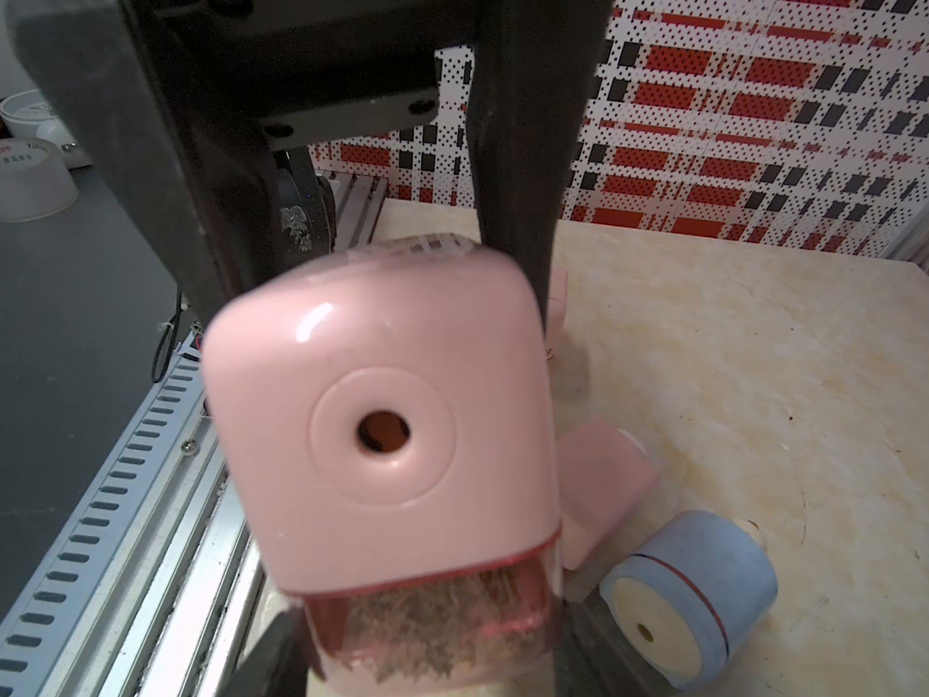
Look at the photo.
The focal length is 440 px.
In this camera frame, the fingers aim at the pink sharpener at column 374, row 368 once they move up.
Along the camera's viewing axis, the pink sharpener at column 374, row 368 is 3 inches out.
